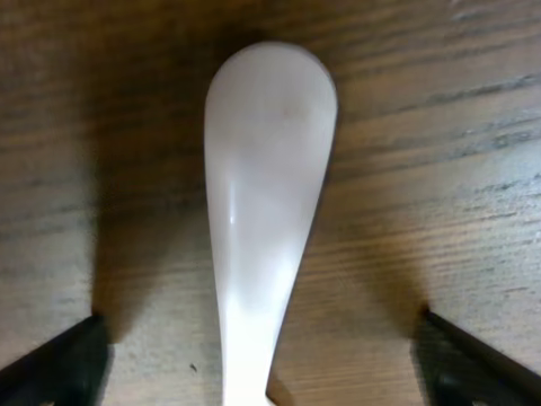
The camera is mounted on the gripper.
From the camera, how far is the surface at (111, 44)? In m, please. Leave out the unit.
0.060
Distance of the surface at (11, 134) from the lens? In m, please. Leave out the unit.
0.068
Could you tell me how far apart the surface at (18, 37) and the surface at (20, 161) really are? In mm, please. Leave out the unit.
23
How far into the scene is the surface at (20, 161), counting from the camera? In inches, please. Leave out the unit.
2.8
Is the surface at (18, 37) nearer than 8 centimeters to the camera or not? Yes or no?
Yes.
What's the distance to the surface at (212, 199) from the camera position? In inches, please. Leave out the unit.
2.8
